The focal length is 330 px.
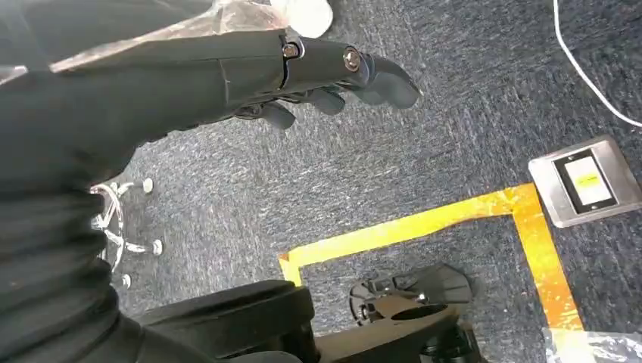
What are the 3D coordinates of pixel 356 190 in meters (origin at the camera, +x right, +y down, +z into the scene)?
(0.060, 0.015, 0.650)

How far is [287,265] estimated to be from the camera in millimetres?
720

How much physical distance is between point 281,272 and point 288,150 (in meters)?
0.276

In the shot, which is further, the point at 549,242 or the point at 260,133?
the point at 260,133

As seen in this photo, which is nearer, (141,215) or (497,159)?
(497,159)

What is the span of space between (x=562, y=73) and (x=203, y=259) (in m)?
0.864

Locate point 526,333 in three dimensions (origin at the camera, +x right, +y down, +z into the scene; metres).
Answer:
(0.304, 0.229, 0.487)

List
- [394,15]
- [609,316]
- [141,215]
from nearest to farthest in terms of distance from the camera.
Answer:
1. [609,316]
2. [394,15]
3. [141,215]

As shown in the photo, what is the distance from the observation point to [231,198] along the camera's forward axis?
824mm

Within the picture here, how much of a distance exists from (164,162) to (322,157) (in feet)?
1.811

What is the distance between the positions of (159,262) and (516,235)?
3.009ft

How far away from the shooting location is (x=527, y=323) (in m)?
0.488

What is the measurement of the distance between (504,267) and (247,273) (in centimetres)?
55.0

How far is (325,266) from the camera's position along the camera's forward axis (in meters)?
0.673

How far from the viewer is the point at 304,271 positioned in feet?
2.284

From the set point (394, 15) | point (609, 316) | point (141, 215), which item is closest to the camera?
point (609, 316)

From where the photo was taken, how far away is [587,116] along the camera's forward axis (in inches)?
18.63

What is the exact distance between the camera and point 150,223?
981mm

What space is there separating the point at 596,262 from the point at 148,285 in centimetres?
106.5

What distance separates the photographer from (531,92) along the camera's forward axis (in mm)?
511

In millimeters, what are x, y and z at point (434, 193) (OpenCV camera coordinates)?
(190, 19, 574)

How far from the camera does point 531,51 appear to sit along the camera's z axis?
51.6cm
